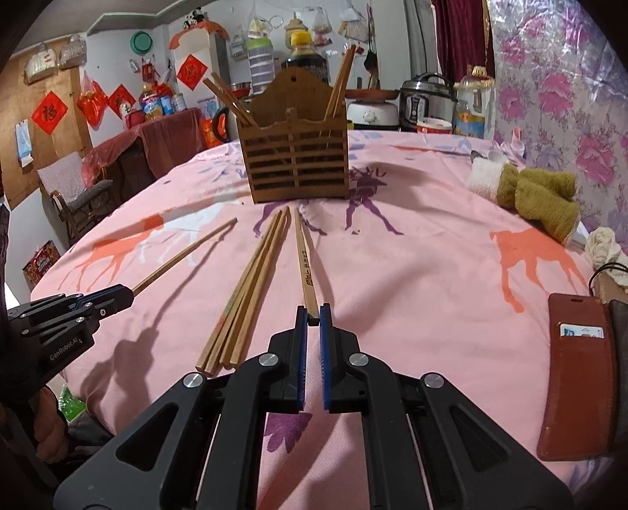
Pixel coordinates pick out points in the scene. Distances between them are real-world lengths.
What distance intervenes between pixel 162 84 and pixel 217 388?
3380 millimetres

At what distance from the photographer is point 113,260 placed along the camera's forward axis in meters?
0.27

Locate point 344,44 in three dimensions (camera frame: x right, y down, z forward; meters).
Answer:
(0.305, -2.062, 1.735)

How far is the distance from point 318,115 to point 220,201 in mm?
205

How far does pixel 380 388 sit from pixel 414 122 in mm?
1000

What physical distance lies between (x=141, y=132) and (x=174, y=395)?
1.88 metres

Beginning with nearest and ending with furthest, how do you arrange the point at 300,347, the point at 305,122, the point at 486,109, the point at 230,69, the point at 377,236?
the point at 300,347
the point at 377,236
the point at 305,122
the point at 486,109
the point at 230,69

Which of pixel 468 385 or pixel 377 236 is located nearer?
pixel 468 385

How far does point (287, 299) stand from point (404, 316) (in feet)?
0.31

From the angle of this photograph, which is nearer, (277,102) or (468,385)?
(468,385)

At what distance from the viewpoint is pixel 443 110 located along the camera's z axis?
743 millimetres

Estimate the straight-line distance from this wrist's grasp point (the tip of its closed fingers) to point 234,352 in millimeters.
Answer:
71

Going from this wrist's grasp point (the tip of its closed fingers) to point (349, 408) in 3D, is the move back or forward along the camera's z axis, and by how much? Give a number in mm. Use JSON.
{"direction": "back", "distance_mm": 67}

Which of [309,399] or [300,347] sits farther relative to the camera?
[309,399]

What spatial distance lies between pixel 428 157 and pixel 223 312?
1.668 feet

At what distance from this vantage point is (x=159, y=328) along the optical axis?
175 mm

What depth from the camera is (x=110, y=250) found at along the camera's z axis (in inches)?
11.54

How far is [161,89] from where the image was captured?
6.526 feet

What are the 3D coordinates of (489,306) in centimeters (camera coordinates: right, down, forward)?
(14.4, 4.6, 15.7)

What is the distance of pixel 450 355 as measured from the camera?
5.27 inches

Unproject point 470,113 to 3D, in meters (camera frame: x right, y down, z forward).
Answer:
(0.511, -0.448, 0.570)

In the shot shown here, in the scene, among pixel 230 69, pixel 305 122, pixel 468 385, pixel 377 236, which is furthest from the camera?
pixel 230 69

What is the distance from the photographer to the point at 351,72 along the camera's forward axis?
192.6 centimetres

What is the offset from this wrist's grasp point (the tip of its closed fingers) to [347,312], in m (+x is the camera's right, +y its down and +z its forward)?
(0.024, 0.009, 0.046)

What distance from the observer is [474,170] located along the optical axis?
29.9 centimetres

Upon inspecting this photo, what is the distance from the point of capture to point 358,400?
0.203 feet

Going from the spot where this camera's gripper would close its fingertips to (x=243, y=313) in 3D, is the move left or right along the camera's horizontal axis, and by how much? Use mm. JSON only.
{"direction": "left", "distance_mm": 58}
